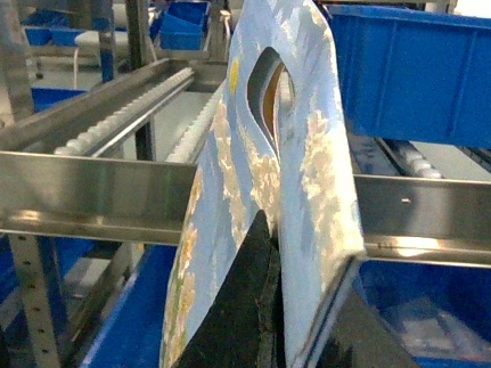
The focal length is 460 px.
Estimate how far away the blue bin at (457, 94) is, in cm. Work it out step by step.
Real span ≈ 17.1 cm
Opposite edges: (453, 143), (465, 17)
Span in pixels = √((465 − 453)² + (143 − 17)²) = 127 px
Depth = focal length × real span / span in pixels = 460 × 17.1 / 127 = 61.9 cm
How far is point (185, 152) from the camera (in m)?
0.648
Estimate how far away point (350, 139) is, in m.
0.668
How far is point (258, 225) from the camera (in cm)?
8.7
